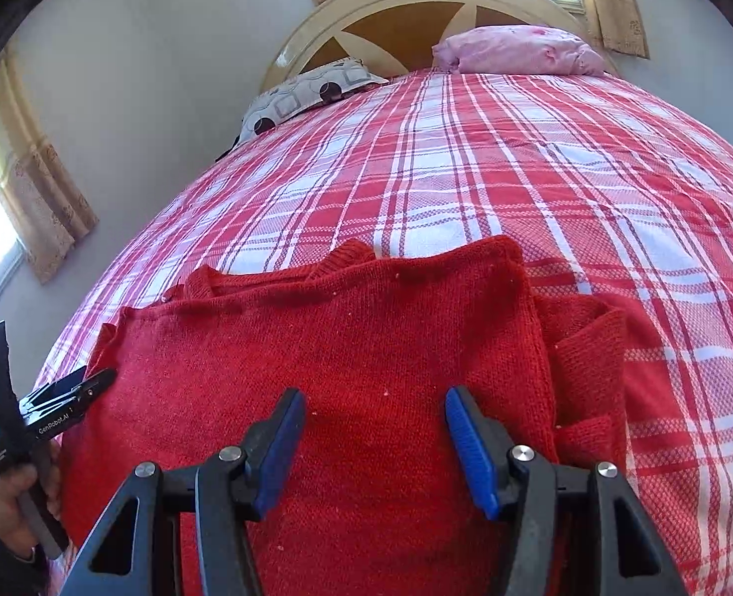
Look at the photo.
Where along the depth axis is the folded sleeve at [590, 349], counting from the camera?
about 9.5 cm

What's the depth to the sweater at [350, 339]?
about 14.6 cm

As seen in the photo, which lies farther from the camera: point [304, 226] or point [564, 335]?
point [304, 226]

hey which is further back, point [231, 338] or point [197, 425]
point [231, 338]

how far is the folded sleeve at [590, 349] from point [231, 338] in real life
about 18.8 cm

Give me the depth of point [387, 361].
about 13.3 cm

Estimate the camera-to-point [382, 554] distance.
about 7.7 cm

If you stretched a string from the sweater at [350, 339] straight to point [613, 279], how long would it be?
about 14.6 cm

